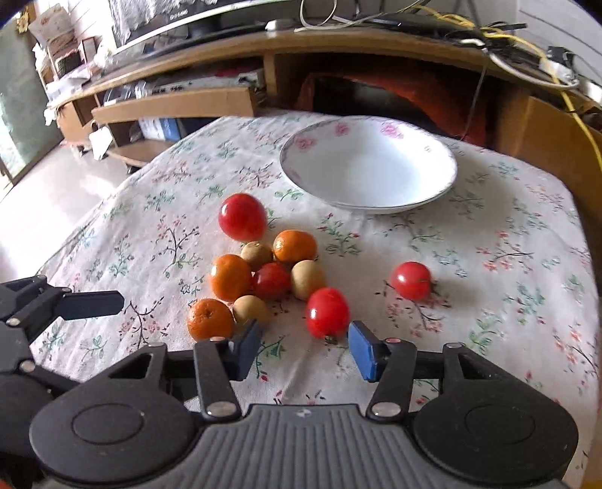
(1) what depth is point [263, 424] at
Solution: The depth is 5.1 cm.
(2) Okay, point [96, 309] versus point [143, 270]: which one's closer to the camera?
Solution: Point [96, 309], it seems.
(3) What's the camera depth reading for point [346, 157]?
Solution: About 30.5 cm from the camera.
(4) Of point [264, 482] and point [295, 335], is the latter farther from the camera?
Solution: yes
